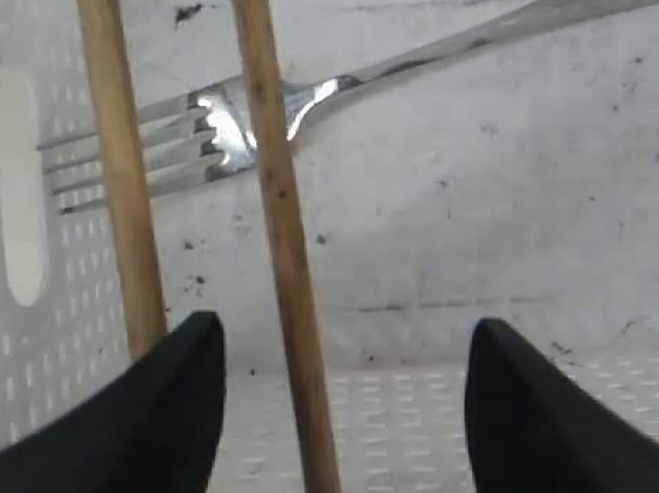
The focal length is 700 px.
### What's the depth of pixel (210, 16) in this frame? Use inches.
approx. 8.3 inches

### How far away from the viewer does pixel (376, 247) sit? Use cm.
approx. 22.1 centimetres

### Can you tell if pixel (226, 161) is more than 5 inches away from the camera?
yes

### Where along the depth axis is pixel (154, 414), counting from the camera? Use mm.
approx. 84 millimetres

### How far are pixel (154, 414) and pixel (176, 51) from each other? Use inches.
approx. 6.1 inches

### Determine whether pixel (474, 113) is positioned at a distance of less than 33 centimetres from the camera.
yes

